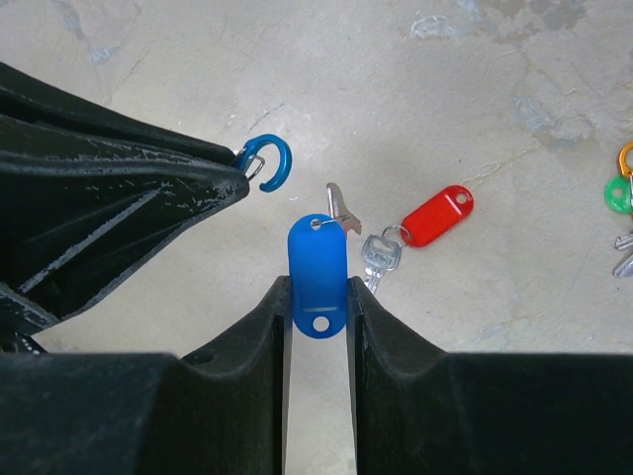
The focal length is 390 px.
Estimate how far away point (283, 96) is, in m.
0.26
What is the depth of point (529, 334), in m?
0.23
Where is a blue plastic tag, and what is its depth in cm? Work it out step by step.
Pixel: (317, 251)
Opposite edges: (317, 214), (317, 337)
Size in pixels = 337 - 214 = 123 px
Physical size ~ 4.8 cm
Distance from the camera = focal length * physical size / size in pixels = 390 * 4.8 / 123 = 15.2 cm
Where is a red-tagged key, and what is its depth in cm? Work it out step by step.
Pixel: (451, 205)
Opposite edges: (403, 239), (470, 193)
Size in pixels = sqrt((470 - 403)**2 + (239 - 193)**2) = 81 px
Physical size ~ 4.8 cm
Distance from the camera = focal length * physical size / size in pixels = 390 * 4.8 / 81 = 23.1 cm
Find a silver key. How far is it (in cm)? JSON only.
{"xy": [381, 252], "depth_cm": 25.2}
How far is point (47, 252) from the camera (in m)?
0.11
